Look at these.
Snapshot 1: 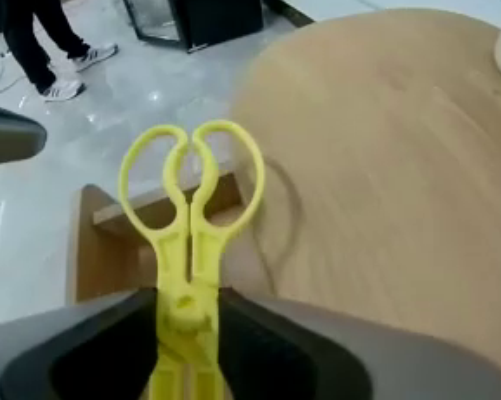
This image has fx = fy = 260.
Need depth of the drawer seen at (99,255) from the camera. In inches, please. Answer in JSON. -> {"result_in": 9.6}
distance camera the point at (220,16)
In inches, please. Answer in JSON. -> {"result_in": 39.0}
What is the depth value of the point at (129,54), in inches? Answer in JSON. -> {"result_in": 45.1}
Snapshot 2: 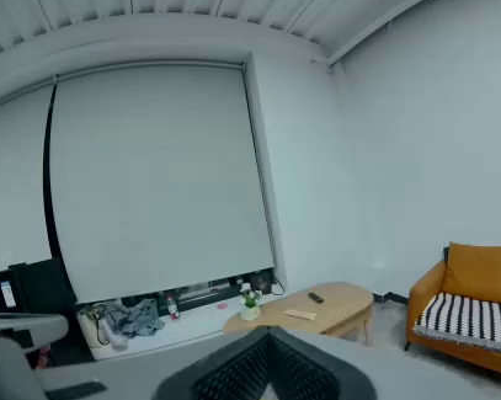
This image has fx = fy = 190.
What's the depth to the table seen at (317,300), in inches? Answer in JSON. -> {"result_in": 41.6}
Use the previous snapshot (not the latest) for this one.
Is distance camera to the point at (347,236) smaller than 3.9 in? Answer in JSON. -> {"result": false}
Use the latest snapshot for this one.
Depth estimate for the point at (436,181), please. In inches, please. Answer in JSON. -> {"result_in": 43.1}
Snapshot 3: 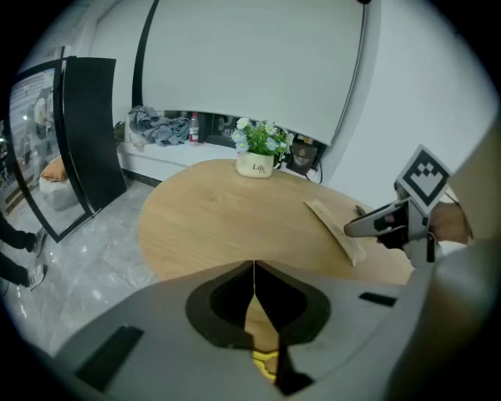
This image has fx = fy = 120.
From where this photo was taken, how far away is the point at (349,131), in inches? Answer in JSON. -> {"result_in": 18.5}
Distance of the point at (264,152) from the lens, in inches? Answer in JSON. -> {"result_in": 13.2}
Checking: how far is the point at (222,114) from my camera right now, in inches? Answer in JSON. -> {"result_in": 26.8}
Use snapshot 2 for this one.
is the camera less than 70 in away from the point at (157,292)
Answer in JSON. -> {"result": true}
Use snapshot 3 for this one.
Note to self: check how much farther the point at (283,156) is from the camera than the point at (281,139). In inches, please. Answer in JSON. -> {"result_in": 13.1}
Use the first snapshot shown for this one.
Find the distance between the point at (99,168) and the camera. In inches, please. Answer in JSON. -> {"result_in": 30.5}
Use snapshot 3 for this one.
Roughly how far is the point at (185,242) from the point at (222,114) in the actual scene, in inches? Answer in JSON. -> {"result_in": 32.8}
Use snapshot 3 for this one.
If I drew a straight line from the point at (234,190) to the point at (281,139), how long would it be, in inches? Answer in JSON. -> {"result_in": 7.8}
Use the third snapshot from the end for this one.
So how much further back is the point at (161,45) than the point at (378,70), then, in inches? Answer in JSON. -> {"result_in": 35.7}
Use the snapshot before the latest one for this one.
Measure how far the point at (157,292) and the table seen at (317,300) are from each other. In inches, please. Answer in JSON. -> {"result_in": 48.3}
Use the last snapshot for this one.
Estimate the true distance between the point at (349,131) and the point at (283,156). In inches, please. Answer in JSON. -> {"result_in": 15.6}
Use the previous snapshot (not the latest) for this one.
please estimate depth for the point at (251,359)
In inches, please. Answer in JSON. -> {"result_in": 2.9}
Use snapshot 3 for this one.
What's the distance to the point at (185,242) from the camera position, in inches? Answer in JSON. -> {"result_in": 6.3}
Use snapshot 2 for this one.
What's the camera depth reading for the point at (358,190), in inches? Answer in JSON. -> {"result_in": 68.7}
